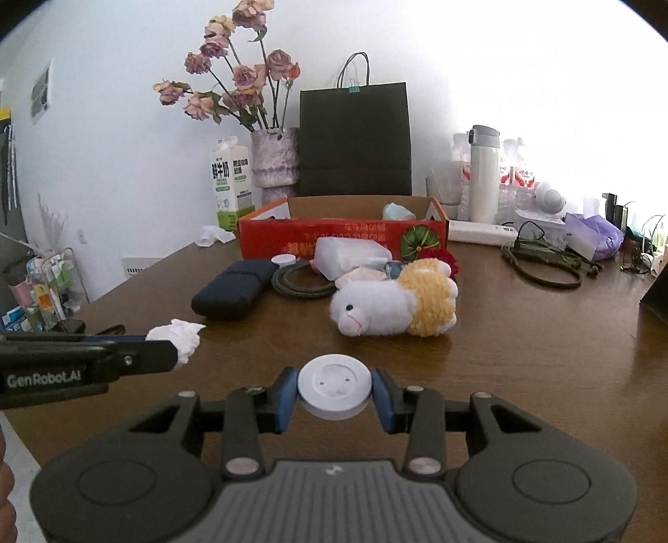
<question>Please report the distance between the lens and the point at (378, 52). Report lengths in centimetres. Spell it out.</question>
<answer>fifty-eight centimetres</answer>
<question>Please report the distance between the lens and the point at (571, 112). Report lengths in centimetres. Spell it out.</question>
<answer>forty-nine centimetres</answer>
<question>Please report the distance between the lens and the point at (132, 392). Report lengths in centimetres. Spell it out.</question>
<answer>twenty-three centimetres</answer>
